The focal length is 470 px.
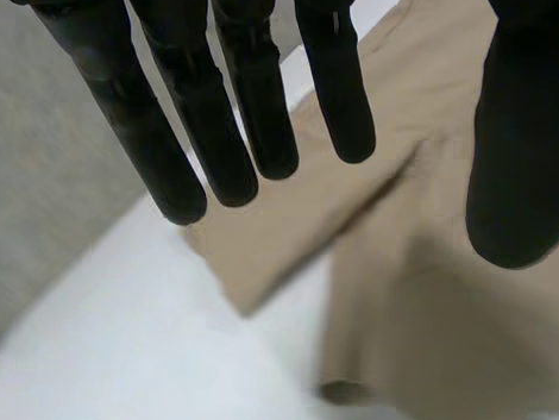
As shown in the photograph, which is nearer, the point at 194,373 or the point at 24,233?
the point at 194,373

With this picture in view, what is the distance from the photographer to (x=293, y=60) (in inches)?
30.48

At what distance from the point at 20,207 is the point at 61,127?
0.428 feet

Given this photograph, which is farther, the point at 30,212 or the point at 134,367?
the point at 30,212

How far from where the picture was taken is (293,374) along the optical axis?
0.29 meters

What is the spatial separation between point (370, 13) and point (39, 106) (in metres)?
0.49

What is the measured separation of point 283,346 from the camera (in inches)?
12.39

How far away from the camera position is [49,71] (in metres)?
0.68

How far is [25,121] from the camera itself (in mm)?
685

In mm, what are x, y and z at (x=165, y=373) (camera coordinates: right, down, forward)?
(-93, 134, 384)

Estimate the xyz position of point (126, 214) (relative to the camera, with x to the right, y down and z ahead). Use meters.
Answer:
(-0.240, 0.009, 0.763)

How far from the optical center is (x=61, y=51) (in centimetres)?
68.1

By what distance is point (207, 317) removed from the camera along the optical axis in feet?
1.32

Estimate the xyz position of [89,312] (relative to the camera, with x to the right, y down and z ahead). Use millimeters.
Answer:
(-233, 127, 589)

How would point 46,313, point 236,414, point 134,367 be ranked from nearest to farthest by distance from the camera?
point 236,414 < point 134,367 < point 46,313

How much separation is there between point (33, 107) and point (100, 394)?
435 millimetres

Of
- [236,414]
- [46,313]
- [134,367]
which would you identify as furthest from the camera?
[46,313]

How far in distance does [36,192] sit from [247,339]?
1.669ft

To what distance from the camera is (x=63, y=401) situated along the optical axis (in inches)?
18.66

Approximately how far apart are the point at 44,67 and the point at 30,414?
1.475 ft

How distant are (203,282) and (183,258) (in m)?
0.08

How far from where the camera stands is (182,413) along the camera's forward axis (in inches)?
13.14

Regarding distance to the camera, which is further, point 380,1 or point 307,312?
point 380,1
